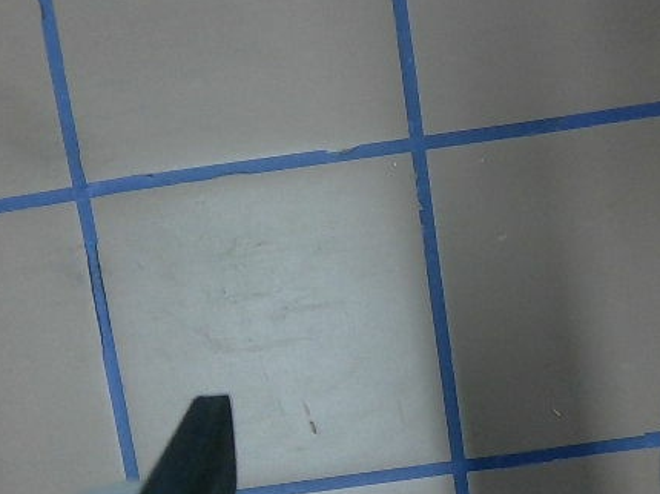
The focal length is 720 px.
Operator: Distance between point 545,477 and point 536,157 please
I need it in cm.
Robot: I'd say 23.2 cm.
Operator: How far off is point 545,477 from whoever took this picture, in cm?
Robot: 51.2 cm, roughly.
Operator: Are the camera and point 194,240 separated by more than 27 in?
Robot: no
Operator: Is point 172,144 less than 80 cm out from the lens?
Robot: yes
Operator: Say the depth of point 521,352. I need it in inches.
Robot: Somewhere near 19.8 in.
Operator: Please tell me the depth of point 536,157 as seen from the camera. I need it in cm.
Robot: Around 48.3 cm.
